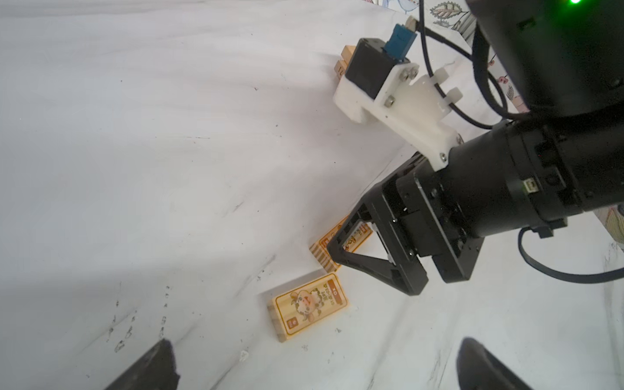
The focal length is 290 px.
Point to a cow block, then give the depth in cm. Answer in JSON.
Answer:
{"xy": [307, 307], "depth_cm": 22.3}

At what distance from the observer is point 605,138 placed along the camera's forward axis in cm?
12.4

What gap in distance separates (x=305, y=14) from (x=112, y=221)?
41.2 cm

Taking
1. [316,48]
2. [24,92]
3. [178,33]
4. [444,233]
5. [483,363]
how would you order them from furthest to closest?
[316,48], [178,33], [24,92], [444,233], [483,363]

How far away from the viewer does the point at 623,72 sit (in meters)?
0.10

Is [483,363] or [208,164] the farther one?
[208,164]

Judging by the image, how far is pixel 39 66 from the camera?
0.25 m

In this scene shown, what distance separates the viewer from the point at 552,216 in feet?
0.49

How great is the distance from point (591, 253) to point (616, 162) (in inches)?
18.84

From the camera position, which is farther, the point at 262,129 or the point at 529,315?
the point at 529,315

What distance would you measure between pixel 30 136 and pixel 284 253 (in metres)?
0.21

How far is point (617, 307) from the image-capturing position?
418 millimetres

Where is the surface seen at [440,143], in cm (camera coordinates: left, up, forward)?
(-8.1, 3.0, 18.2)

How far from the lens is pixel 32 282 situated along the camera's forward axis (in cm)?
17.9

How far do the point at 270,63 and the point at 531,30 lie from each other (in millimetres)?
316

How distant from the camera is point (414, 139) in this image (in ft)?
0.60

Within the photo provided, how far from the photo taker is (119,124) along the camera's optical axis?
25.1 centimetres

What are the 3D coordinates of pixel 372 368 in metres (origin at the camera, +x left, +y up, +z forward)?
(-0.049, -0.130, 0.236)

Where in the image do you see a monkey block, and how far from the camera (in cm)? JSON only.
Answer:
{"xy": [323, 253], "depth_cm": 25.4}
